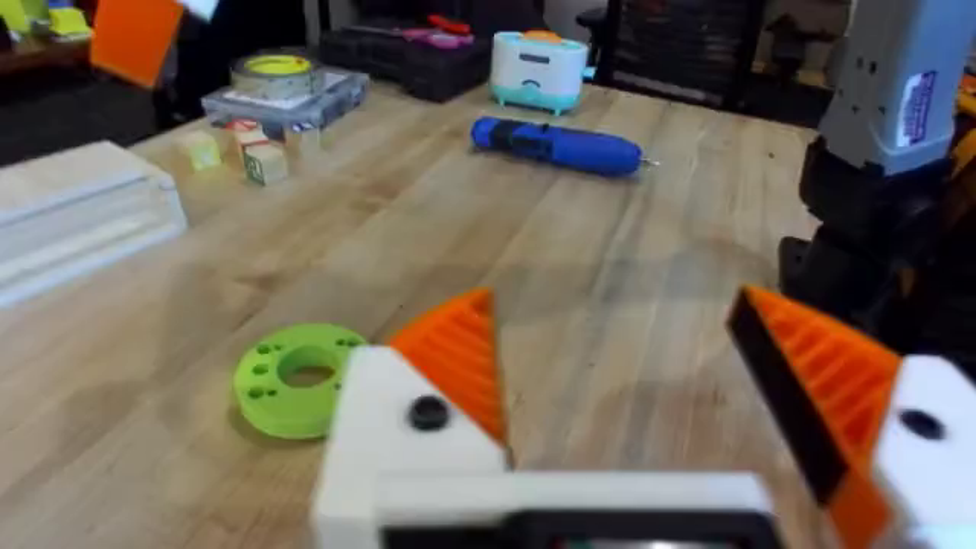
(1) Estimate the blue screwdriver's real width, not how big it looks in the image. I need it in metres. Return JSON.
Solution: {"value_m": 0.044}
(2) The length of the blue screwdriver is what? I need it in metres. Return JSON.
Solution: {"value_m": 0.208}
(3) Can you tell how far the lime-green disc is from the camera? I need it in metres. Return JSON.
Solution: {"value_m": 0.372}
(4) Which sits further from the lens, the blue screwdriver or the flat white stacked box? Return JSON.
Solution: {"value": "blue screwdriver"}
